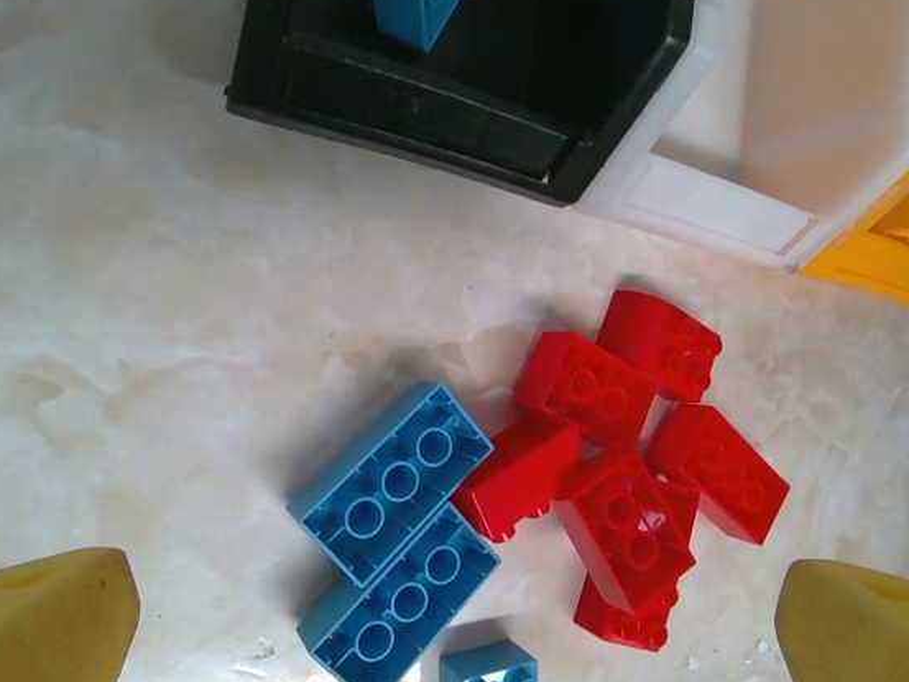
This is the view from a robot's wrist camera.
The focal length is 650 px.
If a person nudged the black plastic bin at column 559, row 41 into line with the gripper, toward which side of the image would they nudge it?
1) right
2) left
2) left
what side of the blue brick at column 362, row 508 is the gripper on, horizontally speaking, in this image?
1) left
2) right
2) right
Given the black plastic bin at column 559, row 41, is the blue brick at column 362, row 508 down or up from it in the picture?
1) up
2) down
2) down
